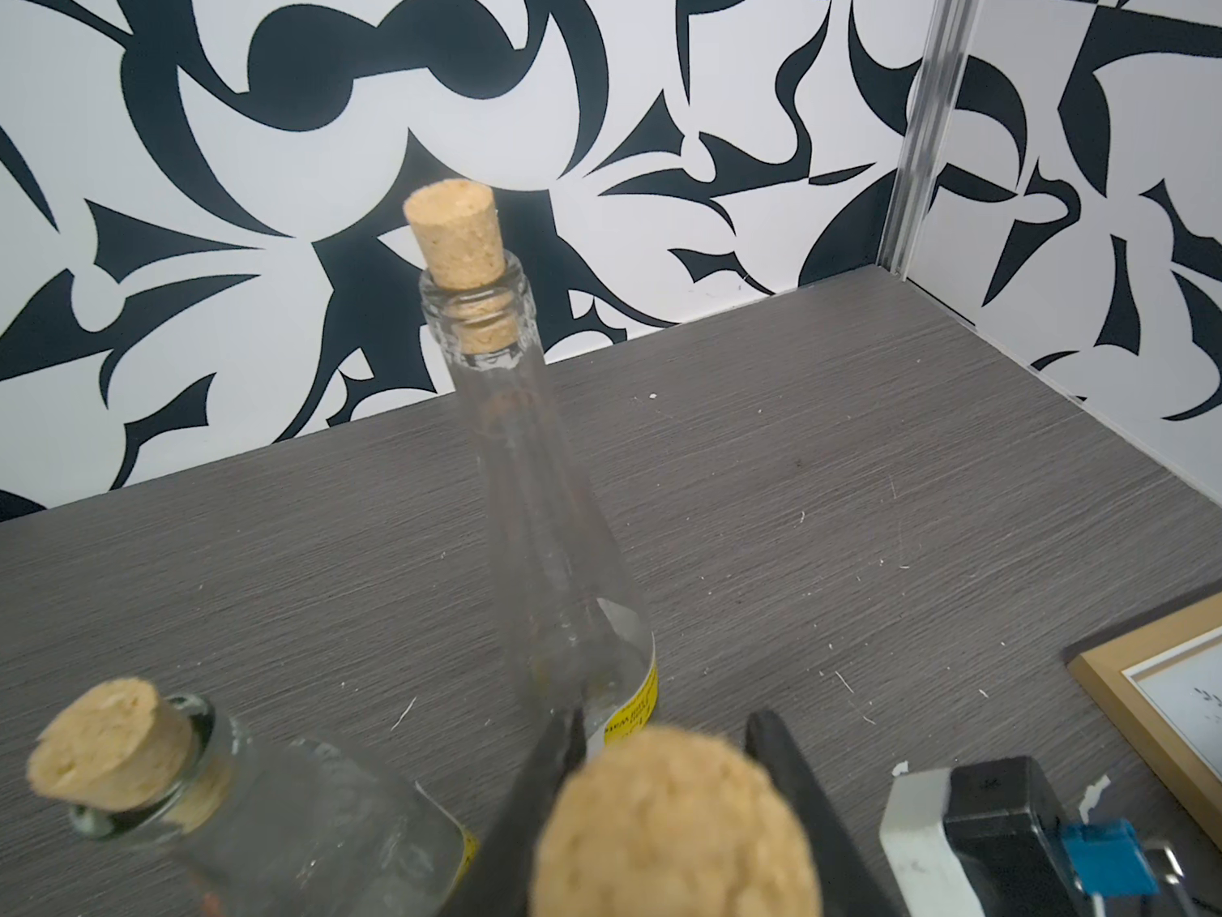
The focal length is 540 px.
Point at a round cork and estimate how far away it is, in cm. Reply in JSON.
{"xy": [676, 856], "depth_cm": 5.9}
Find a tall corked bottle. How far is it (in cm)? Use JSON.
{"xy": [568, 600], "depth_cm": 22.1}
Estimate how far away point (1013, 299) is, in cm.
66.1
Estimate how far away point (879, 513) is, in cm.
48.2
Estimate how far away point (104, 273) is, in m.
0.46
